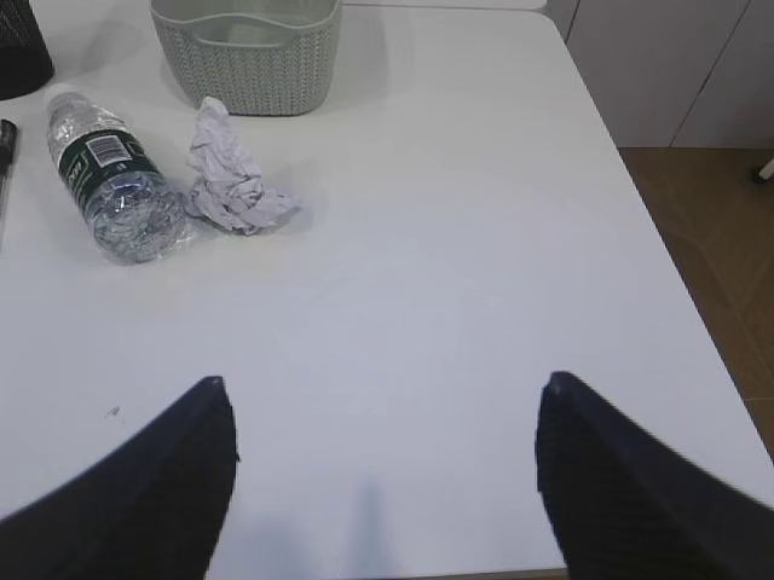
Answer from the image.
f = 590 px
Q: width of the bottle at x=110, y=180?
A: 6 cm.
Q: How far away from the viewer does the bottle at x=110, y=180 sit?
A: 39 cm.
